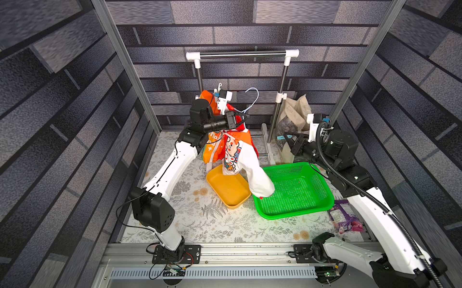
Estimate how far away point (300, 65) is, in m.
0.93
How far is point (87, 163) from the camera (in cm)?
66.3
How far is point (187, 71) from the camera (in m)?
0.95
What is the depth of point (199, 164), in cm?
105.0
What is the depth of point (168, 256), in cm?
69.6
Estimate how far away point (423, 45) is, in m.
0.62
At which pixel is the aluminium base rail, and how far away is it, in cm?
(274, 265), 74.7 cm
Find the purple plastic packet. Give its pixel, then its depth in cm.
(339, 215), 81.8 cm
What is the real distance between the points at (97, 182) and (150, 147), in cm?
48.9
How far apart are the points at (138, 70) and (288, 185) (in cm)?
102.1
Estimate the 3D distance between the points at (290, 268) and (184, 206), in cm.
55.5
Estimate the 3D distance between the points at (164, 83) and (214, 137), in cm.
49.1
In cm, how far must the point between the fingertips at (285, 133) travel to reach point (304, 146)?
10.4
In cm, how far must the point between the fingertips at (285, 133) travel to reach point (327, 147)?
18.6
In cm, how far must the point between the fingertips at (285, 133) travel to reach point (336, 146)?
21.0
